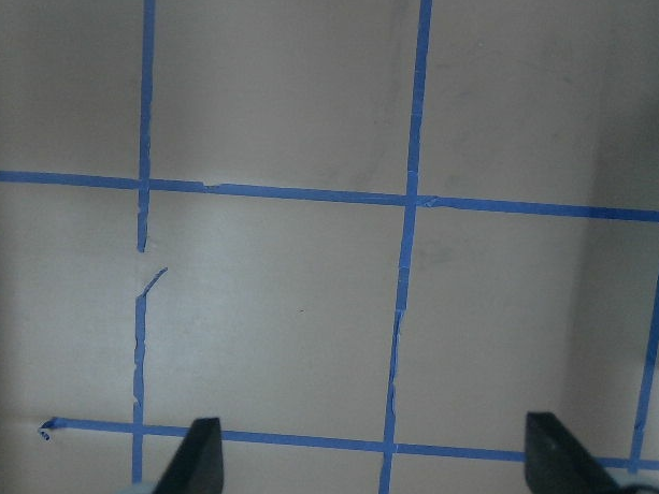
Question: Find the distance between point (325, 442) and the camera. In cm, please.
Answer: 48.7cm

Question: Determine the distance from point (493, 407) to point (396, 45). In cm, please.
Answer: 34.9cm

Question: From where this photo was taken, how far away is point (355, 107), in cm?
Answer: 44.3cm

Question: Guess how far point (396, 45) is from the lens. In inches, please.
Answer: 17.1in

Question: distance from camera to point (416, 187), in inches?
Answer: 17.7in

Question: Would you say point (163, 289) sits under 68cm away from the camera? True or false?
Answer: True

